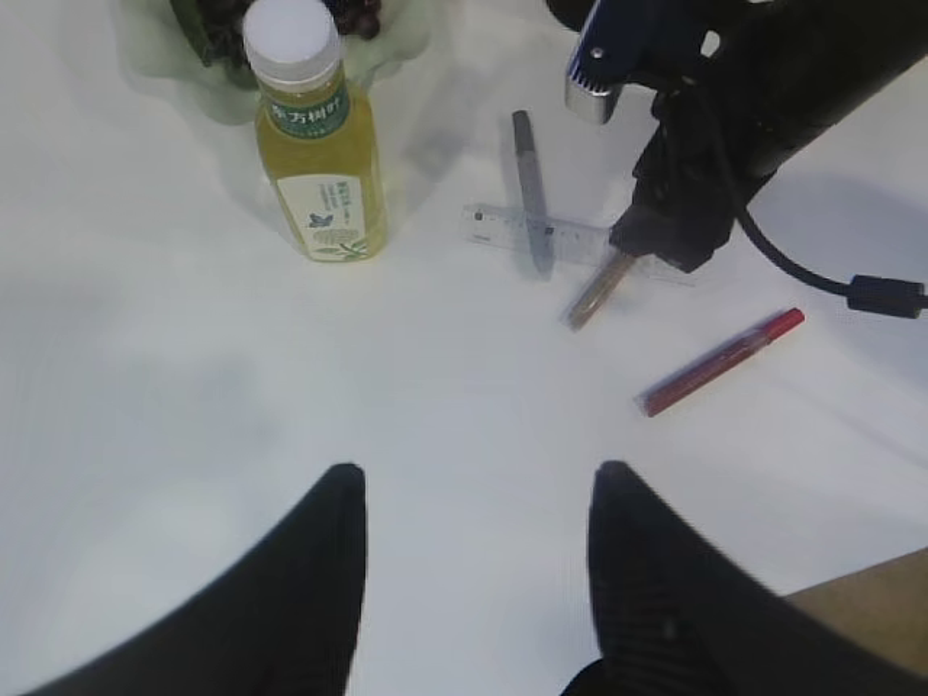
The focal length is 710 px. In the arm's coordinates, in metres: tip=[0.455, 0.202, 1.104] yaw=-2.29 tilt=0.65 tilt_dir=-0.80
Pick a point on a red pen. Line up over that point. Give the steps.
Red pen: at (724, 364)
Spot straight below the gripper: (437, 527)
Offset right in the picture ≈ 0.188 m
Offset up in the picture ≈ 0.105 m
Picture right, in the arm's axes = (cos(yaw), sin(yaw)) = (cos(-2.29), sin(-2.29)) = (-0.659, -0.752)
Picture up, in the arm's axes = (-sin(yaw), cos(yaw)) = (0.752, -0.659)
Move = offset right × picture right + offset up × picture up = 0.188 × (-0.659, -0.752) + 0.105 × (0.752, -0.659) = (-0.045, -0.211) m
Goal = tip + move = (0.455, 0.202) + (-0.045, -0.211) = (0.410, -0.009) m
Length of the move = √((-0.045)² + (-0.211)²) = 0.216 m
Lined up already (within 0.02 m)? 0.216 ≥ 0.02, so no
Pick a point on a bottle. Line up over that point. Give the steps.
Bottle: at (321, 145)
Spot straight below the gripper: (437, 527)
Offset right in the picture ≈ -0.064 m
Offset up in the picture ≈ 0.183 m
Picture right, in the arm's axes = (cos(yaw), sin(yaw)) = (cos(-2.29), sin(-2.29)) = (-0.659, -0.752)
Picture up, in the arm's axes = (-sin(yaw), cos(yaw)) = (0.752, -0.659)
Move = offset right × picture right + offset up × picture up = -0.064 × (-0.659, -0.752) + 0.183 × (0.752, -0.659) = (0.180, -0.072) m
Goal = tip + move = (0.455, 0.202) + (0.180, -0.072) = (0.635, 0.130) m
Length of the move = √(0.180² + (-0.072)²) = 0.194 m
Lined up already (within 0.02 m)? 0.194 ≥ 0.02, so no
